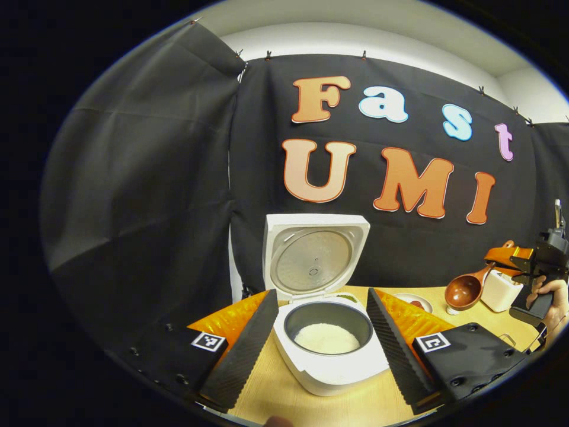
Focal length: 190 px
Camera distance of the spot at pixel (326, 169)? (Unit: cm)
Estimated at 75.9 cm.
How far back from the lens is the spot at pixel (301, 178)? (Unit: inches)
About 31.6 in from the camera.
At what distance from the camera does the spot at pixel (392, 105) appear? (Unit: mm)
603 mm from the camera.
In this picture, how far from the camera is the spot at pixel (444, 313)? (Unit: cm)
The camera is 42.8 cm from the spot at pixel (444, 313).
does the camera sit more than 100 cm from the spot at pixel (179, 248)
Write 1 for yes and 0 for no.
0
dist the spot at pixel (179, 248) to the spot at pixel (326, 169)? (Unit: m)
About 0.694 m.
